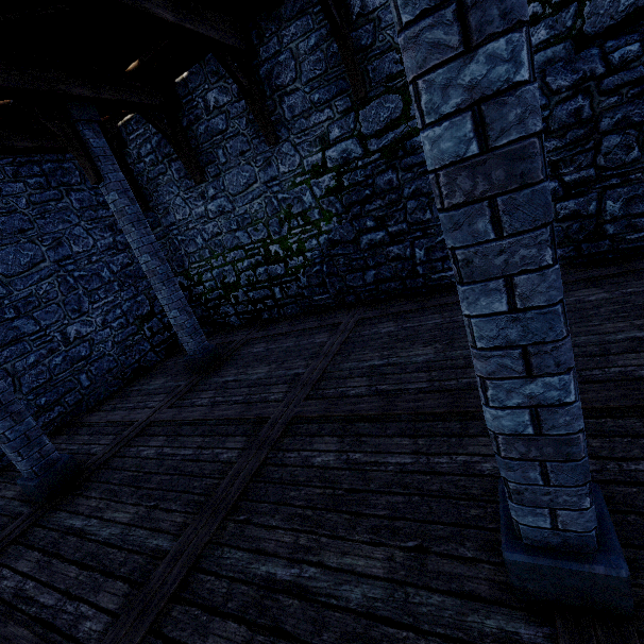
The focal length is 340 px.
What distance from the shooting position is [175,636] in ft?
8.14

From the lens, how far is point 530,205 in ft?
3.87

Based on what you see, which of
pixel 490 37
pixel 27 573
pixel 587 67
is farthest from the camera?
pixel 587 67

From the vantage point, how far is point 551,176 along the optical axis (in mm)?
5458

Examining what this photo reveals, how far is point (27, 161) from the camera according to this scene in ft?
24.7

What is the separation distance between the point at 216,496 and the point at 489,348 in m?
3.31

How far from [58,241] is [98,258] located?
87 centimetres

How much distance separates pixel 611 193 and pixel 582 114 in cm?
126

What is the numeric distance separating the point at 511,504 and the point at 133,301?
31.7ft

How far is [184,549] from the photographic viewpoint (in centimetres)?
312

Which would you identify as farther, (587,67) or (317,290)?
(317,290)

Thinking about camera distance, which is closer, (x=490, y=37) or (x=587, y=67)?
(x=490, y=37)

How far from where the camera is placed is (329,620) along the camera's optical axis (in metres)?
2.22

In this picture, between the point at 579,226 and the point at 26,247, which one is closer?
the point at 579,226

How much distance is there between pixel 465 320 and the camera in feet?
4.85

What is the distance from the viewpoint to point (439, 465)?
3.01m

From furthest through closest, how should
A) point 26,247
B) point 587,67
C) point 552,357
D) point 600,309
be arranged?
point 26,247
point 587,67
point 600,309
point 552,357

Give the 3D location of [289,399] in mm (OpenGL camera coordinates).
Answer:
(-469, -1115, -4954)

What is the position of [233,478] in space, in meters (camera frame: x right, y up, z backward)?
(-0.98, -1.73, -3.78)

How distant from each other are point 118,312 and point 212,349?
3.16 m

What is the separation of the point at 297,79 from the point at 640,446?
7.57 m

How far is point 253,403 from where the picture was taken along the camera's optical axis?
5.30 m

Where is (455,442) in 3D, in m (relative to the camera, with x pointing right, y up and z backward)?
(1.24, -1.12, -3.18)
